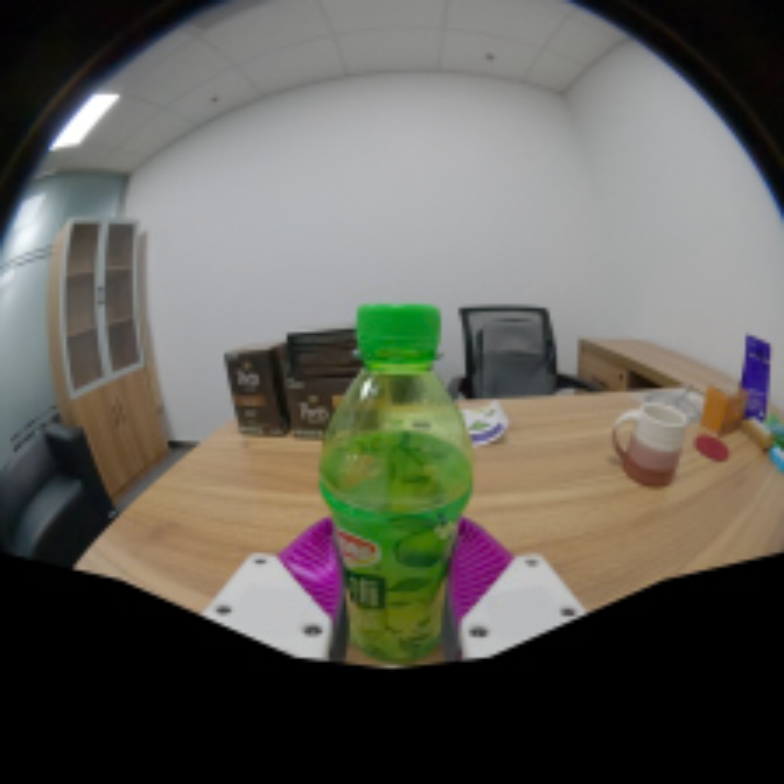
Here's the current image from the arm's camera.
Locate the bottle in 3D relative to the camera. Output x, y, z in metres, where the axes are x right, y down, z forward.
Answer:
(0.000, 0.028, 0.082)
Using a camera-centered coordinate system with x right, y down, z forward, where is the mug, in metres?
Answer:
(0.287, 0.051, 0.242)
